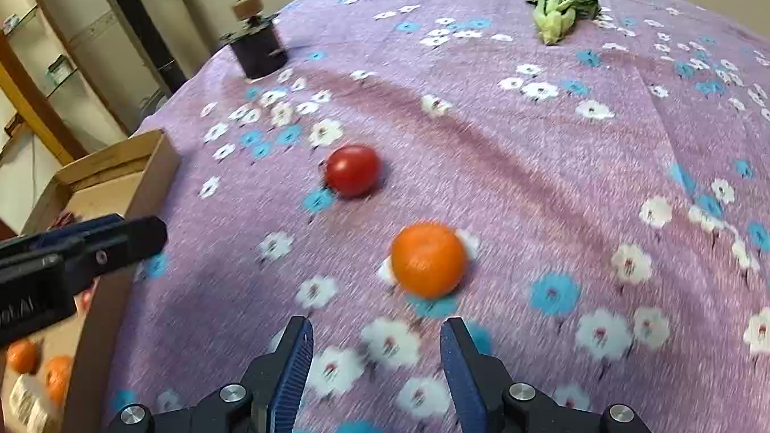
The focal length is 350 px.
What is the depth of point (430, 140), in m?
0.217
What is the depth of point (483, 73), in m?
0.250
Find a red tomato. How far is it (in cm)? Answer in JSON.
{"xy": [352, 171], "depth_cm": 18.9}
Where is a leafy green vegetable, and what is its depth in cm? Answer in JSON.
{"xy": [559, 5], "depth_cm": 26.2}
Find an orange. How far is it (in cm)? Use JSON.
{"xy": [428, 260], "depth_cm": 14.5}
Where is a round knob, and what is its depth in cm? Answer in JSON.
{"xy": [247, 7], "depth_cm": 29.8}
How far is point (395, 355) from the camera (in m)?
0.147
